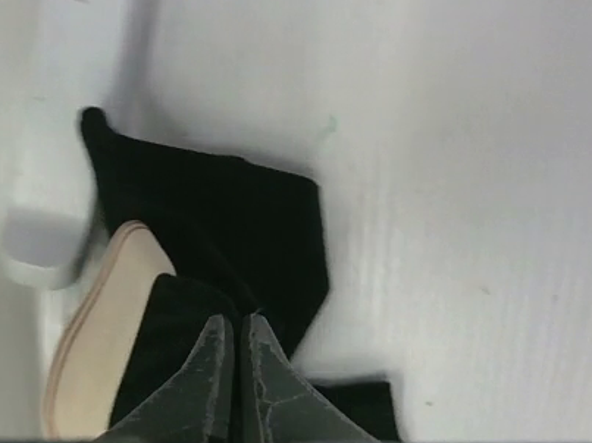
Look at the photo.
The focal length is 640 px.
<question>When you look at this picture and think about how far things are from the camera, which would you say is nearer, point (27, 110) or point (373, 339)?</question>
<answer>point (27, 110)</answer>
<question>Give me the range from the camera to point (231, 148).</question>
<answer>about 231 millimeters</answer>
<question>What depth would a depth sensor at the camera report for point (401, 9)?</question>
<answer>about 223 millimeters</answer>
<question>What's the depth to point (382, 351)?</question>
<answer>about 247 millimeters</answer>
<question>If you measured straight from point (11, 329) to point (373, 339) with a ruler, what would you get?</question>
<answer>about 144 millimeters</answer>
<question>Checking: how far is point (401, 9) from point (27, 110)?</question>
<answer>about 131 millimeters</answer>
